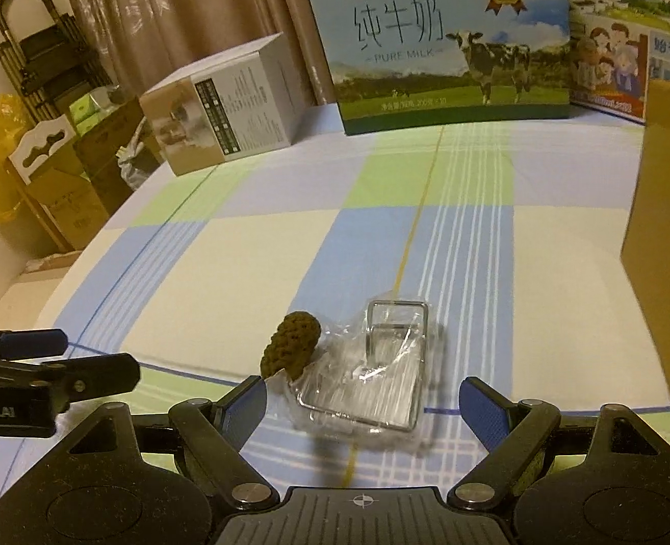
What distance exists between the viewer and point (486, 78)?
35.3 centimetres

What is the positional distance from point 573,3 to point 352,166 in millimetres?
333

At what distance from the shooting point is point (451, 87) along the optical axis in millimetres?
369

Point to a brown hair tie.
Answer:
(291, 347)

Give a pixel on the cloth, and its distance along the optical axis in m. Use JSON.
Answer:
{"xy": [272, 265], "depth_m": 0.297}

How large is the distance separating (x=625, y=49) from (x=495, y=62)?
0.540ft

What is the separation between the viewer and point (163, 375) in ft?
0.80

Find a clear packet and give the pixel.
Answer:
(379, 377)

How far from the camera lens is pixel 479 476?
59 millimetres

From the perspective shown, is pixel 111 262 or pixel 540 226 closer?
pixel 540 226

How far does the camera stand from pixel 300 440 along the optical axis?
186 millimetres

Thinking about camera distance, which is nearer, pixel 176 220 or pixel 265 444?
pixel 265 444

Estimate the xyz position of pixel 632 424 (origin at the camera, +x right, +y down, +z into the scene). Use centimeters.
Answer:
(6.9, 3.5, 6.4)

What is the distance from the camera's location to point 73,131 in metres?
1.15

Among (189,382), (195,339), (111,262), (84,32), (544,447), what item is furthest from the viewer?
(84,32)

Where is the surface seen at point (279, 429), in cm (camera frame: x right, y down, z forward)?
(-3.1, 8.4, 19.4)

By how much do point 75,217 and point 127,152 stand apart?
0.931ft

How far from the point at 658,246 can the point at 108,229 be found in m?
0.57

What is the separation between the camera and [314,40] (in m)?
1.15

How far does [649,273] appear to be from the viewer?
0.537ft
